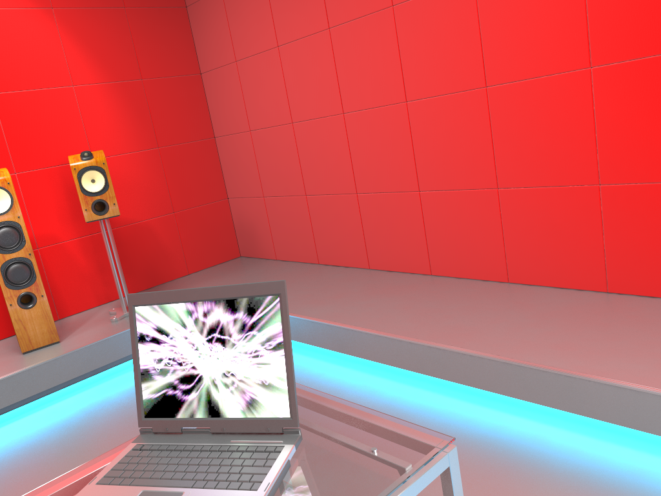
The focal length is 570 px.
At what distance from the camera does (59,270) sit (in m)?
3.85

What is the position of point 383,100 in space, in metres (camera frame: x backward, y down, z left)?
(-3.25, -0.84, -0.30)

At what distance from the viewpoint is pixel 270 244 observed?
14.6ft

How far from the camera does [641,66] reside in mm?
2261

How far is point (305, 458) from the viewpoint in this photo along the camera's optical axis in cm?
97

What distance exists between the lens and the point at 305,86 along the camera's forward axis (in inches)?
145

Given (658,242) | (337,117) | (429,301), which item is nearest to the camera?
(658,242)

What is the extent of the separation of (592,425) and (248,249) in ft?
10.3

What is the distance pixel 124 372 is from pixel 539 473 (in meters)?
2.44

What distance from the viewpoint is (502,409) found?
7.50 feet

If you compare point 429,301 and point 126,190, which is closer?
point 429,301

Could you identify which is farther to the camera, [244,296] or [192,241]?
[192,241]

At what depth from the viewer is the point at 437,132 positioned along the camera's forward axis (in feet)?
9.98

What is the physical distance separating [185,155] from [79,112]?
0.82 metres

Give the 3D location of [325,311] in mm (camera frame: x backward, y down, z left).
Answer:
(-3063, 340, 29)

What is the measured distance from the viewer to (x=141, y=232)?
4.23 metres

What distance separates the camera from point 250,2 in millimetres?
3847

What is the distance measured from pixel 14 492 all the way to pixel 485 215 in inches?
97.6

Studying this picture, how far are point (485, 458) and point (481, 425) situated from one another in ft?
0.69

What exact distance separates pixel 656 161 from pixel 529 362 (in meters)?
1.00

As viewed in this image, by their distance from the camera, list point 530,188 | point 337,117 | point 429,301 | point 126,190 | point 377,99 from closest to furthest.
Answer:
point 530,188 → point 429,301 → point 377,99 → point 337,117 → point 126,190

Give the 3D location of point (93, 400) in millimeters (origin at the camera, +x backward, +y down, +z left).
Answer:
(-3083, 822, 1274)

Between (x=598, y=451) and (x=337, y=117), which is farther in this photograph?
(x=337, y=117)
